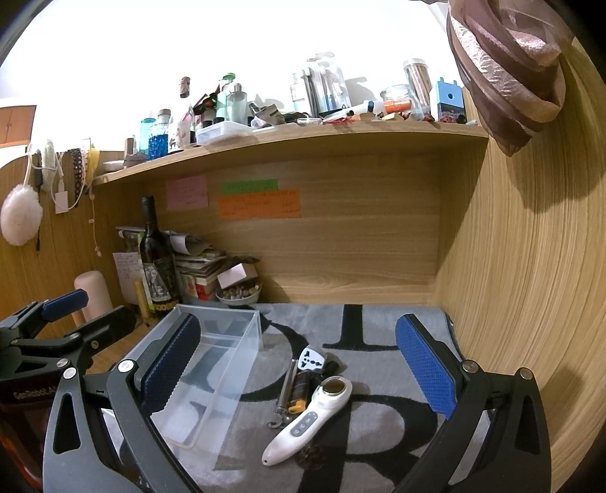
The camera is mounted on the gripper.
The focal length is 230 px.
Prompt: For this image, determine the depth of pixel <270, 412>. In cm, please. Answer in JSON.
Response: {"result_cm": 25.4}

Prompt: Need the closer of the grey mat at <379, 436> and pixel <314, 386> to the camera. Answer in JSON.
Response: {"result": "grey mat at <379, 436>"}

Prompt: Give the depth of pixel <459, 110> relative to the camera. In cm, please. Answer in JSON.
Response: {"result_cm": 25.0}

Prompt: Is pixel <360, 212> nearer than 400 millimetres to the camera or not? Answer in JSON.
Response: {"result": false}

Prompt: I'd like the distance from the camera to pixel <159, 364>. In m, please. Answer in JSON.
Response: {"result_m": 0.068}

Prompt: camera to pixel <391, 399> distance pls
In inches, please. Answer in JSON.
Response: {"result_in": 9.9}

